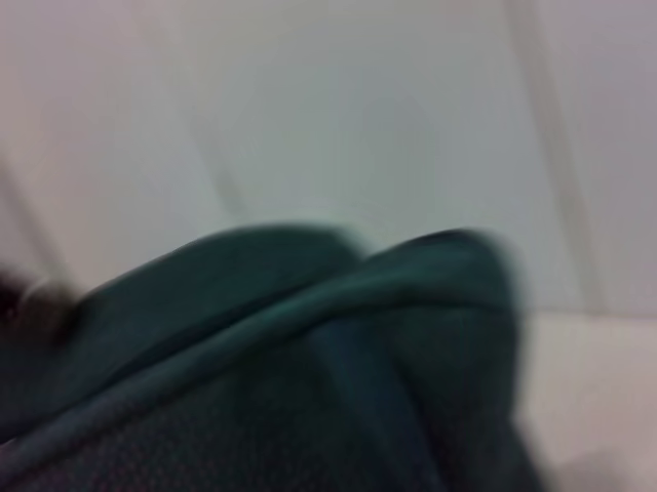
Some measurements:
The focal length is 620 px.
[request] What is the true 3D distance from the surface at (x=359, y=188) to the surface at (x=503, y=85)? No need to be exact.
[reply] 154 mm
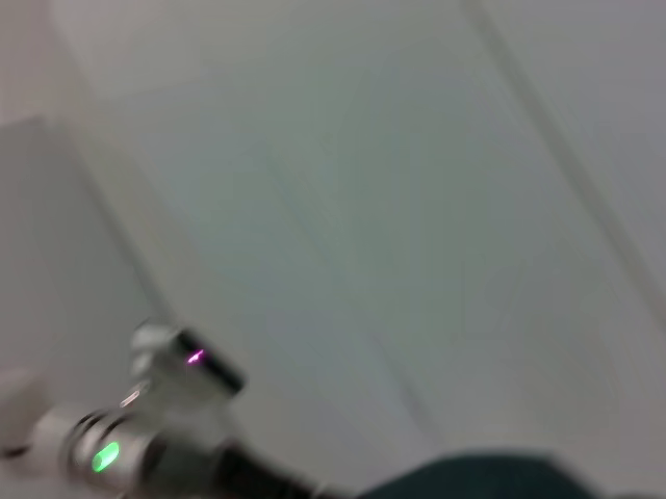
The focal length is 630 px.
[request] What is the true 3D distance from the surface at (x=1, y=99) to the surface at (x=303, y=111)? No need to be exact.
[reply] 1190 mm
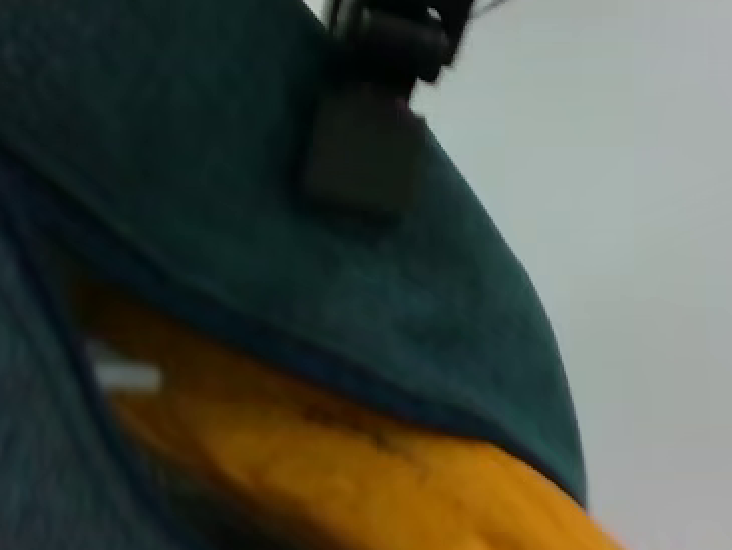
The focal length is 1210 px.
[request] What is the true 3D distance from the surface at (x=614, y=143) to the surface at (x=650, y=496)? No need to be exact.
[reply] 142 mm
